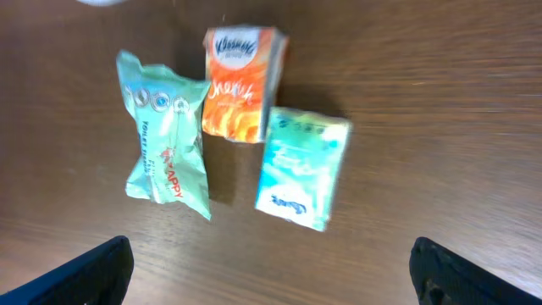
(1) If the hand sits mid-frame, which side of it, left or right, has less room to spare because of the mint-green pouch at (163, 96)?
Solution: left
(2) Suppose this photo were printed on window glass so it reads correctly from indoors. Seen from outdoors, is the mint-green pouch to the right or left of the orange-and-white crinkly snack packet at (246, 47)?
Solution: right
